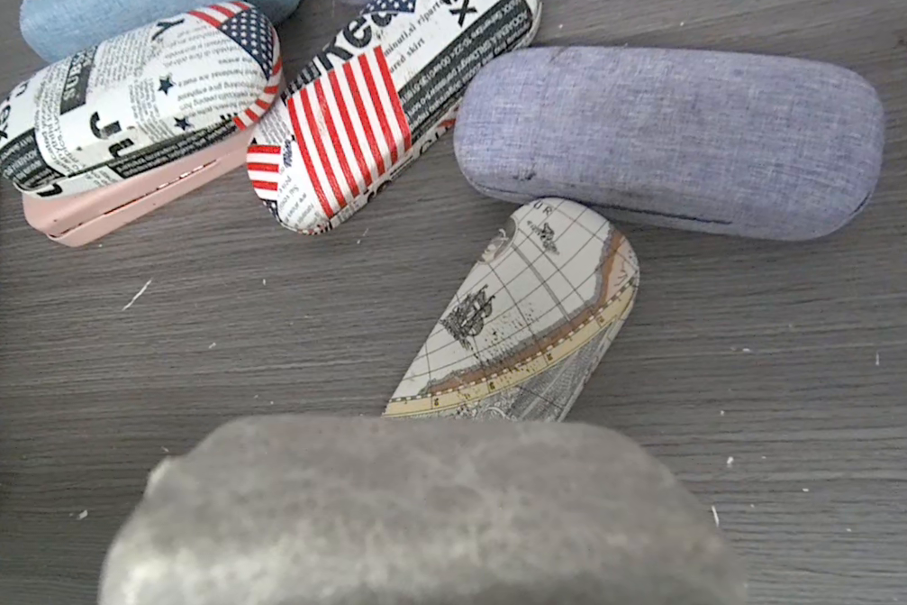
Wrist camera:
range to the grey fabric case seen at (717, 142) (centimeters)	22
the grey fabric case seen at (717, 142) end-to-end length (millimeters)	153
